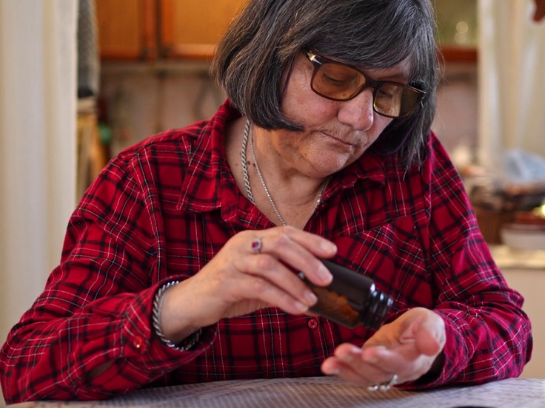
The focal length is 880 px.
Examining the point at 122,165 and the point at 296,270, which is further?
the point at 122,165

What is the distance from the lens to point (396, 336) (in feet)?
3.08

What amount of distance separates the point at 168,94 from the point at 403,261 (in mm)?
2599

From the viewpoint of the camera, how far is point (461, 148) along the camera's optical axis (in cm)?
346

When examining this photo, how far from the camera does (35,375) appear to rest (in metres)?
0.96

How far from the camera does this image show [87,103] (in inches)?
99.0

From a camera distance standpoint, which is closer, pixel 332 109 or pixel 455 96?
pixel 332 109

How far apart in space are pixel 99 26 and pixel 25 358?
258 centimetres

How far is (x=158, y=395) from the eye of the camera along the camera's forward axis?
95cm

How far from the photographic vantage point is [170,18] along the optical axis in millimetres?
3426

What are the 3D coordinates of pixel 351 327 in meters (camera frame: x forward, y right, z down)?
(0.85, 0.08, 0.12)

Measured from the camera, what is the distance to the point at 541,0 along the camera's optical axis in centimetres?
223

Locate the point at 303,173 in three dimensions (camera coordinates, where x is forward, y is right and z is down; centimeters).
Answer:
(120, 4, -4)

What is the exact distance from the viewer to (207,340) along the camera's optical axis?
948 mm

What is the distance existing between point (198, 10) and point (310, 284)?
9.04 ft

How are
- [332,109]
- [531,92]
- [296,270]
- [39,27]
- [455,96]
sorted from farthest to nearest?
1. [455,96]
2. [531,92]
3. [39,27]
4. [332,109]
5. [296,270]

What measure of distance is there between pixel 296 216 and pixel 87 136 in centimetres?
168

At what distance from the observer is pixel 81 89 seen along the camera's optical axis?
2.10 metres

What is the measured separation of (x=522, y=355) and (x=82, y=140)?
77.2 inches

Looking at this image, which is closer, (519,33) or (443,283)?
(443,283)

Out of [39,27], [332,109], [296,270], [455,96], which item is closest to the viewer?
[296,270]

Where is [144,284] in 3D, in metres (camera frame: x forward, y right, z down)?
(1.12, -0.16, 0.10)

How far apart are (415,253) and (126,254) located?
0.39m
